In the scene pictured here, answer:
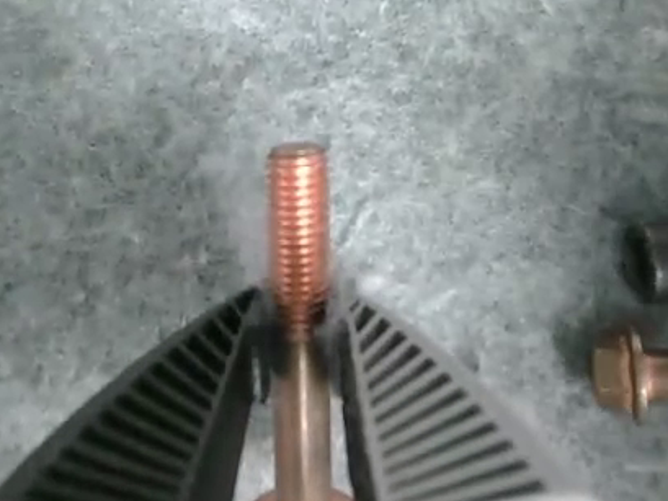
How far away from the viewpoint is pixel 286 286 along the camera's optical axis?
0.405 feet

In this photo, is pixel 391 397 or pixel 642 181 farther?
pixel 642 181

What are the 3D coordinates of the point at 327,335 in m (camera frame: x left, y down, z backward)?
(0.001, 0.014, -0.126)

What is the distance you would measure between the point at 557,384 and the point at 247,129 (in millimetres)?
89

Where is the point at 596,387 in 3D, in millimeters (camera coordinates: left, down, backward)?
(-52, 27, -152)

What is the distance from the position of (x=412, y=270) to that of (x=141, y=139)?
0.070 metres

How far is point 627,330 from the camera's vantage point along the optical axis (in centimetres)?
15.5

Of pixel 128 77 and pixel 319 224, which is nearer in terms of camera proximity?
pixel 319 224

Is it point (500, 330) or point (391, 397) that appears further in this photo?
point (500, 330)

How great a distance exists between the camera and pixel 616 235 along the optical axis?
6.50 inches

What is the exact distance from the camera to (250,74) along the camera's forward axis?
0.565 ft

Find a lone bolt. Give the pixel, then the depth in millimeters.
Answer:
(299, 217), 121 millimeters

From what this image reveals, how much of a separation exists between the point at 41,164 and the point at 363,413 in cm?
11.0

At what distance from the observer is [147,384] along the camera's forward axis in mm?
105

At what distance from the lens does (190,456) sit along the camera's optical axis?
3.73 inches

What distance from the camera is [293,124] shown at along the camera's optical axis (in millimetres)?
170

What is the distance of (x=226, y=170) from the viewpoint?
169mm

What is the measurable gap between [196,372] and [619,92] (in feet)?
0.385
